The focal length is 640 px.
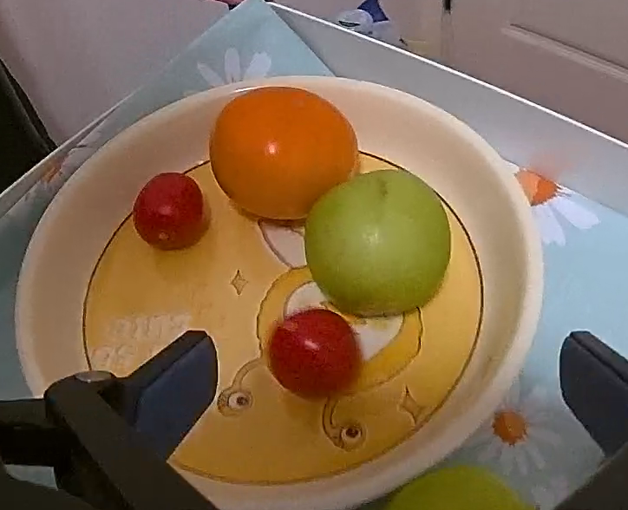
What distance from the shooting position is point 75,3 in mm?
721

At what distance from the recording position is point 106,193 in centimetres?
27.9

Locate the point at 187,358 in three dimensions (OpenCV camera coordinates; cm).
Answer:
(-2.5, 2.0, 12.4)

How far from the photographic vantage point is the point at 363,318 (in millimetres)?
246

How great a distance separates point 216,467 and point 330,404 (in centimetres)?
4.6

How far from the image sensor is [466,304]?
24.2cm

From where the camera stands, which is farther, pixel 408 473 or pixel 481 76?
pixel 481 76

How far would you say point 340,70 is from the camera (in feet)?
1.051

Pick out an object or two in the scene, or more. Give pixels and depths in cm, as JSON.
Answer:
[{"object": "green apple", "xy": [377, 241], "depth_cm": 21.3}, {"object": "cream plate", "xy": [55, 254], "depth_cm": 25.4}]

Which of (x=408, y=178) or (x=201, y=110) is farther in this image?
(x=201, y=110)

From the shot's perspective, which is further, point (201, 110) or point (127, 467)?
point (201, 110)

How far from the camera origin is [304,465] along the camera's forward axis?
0.699ft

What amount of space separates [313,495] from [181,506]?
12.3 cm

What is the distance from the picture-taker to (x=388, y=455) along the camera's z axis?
0.662 feet

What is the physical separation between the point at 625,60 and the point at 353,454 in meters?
1.162

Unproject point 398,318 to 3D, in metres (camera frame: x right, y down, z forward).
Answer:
(0.032, 0.024, 0.244)

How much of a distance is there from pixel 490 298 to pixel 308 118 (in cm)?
9.9

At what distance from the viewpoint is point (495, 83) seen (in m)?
1.392
